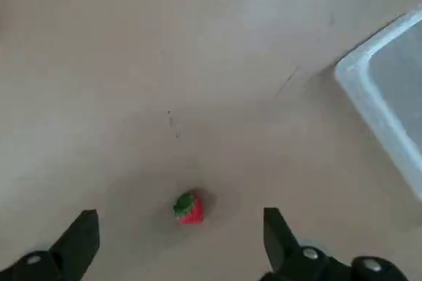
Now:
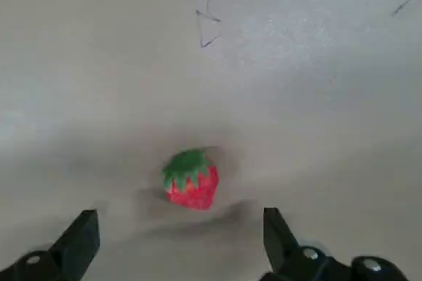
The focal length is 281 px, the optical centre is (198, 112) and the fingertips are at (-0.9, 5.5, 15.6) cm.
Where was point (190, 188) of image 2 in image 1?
[186, 216]
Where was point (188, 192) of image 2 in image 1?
[186, 218]
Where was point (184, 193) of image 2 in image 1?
[183, 218]
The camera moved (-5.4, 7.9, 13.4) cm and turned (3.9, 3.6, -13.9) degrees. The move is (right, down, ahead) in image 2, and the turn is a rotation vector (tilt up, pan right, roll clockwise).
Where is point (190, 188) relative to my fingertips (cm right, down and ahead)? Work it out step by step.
In image 1: (186, 216)
Lens distortion: small
Without the rotation = (186, 216) rotated by (-3.9, -3.6, 13.9) degrees = (140, 231)
Shift in x = 140 - 190 = -50 px
Pixels from centre = 140 - 198 = -58 px
Depth = (focal length * move right - pixels from centre * move ahead) / shift = (281 * (-5.4) - (-58) * 13.4) / (-50) = (-1517.4 - (-777.2)) / (-50) = -740.2 / (-50) = 14.8 cm
Right of the camera = (x - centre x) * depth / focal length = (190 - 198) * 14.8 / 281 = -0.4 cm
Down from the camera = (y - centre y) * depth / focal length = (188 - 112) * 14.8 / 281 = 4.0 cm
Offset = (right, down, depth) - fingertips = (-0.4, 4.0, 14.8) - (-0.9, 5.5, 15.6) = (0.5, -1.5, -0.8) cm
Would closing now pinch that exact spot? maybe
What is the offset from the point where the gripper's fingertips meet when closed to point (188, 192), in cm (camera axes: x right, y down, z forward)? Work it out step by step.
In image 1: (186, 218)
Lens distortion: small
Without the rotation = (186, 218) rotated by (-3.9, -3.6, 13.9) degrees = (139, 233)
Shift in x = 139 - 188 = -49 px
Pixels from centre = 139 - 198 = -59 px
Depth = (focal length * move right - pixels from centre * move ahead) / shift = (281 * (-5.4) - (-59) * 13.4) / (-49) = (-1517.4 - (-790.6)) / (-49) = -726.8 / (-49) = 14.8 cm
Right of the camera = (x - centre x) * depth / focal length = (188 - 198) * 14.8 / 281 = -0.5 cm
Down from the camera = (y - centre y) * depth / focal length = (192 - 112) * 14.8 / 281 = 4.2 cm
Offset = (right, down, depth) - fingertips = (-0.5, 4.2, 14.8) - (-0.9, 5.5, 15.6) = (0.4, -1.3, -0.8) cm
Would closing now pinch that exact spot? maybe
